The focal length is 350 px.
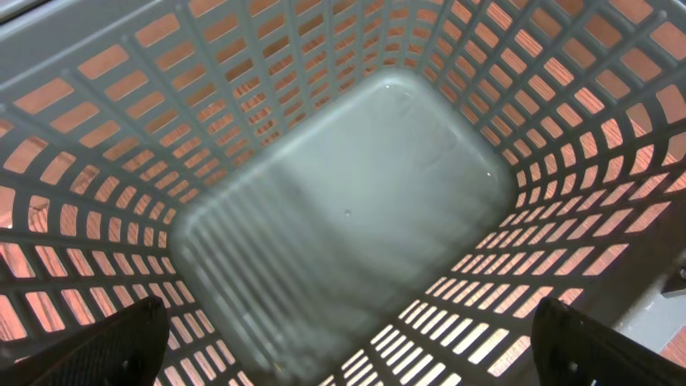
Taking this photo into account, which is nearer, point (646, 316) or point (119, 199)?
point (646, 316)

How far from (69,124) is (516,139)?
0.39m

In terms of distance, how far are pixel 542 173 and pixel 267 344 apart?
331 millimetres

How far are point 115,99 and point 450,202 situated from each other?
12.99 inches

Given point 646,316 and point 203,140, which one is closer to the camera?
point 646,316

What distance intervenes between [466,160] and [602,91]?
16.3cm

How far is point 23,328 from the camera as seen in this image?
0.18m

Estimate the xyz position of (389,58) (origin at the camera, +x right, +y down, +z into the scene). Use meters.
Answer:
(0.053, -0.161, 0.413)

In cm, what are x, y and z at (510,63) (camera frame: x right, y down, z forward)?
(15.1, -11.9, 31.5)

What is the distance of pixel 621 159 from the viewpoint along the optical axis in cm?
26.4

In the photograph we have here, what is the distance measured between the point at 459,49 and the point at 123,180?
336 millimetres

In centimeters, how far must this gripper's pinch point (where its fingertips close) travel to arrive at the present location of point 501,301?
17.3

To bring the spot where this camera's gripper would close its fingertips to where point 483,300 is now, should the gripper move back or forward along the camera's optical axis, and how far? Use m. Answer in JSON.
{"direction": "forward", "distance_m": 0.153}

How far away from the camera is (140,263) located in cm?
31.3

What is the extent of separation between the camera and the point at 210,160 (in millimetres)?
345

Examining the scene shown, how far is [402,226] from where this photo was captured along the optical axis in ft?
1.28

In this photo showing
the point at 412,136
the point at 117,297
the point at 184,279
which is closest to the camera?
the point at 117,297

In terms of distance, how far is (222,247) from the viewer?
1.245ft

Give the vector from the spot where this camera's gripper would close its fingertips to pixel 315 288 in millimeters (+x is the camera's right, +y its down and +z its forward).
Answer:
(-30, 67, 275)

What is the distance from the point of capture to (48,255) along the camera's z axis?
0.23 meters

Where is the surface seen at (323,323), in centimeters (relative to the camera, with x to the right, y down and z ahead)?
(-2.3, 13.4, 36.1)

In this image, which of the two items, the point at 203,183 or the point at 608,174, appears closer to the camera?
the point at 608,174

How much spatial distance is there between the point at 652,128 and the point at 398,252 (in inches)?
9.39

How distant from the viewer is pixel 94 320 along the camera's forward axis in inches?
8.79

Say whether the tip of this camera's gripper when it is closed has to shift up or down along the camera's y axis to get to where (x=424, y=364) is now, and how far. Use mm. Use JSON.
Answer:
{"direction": "down", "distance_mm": 78}

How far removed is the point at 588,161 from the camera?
0.29 m

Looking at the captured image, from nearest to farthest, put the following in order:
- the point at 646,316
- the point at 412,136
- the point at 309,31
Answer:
1. the point at 646,316
2. the point at 309,31
3. the point at 412,136
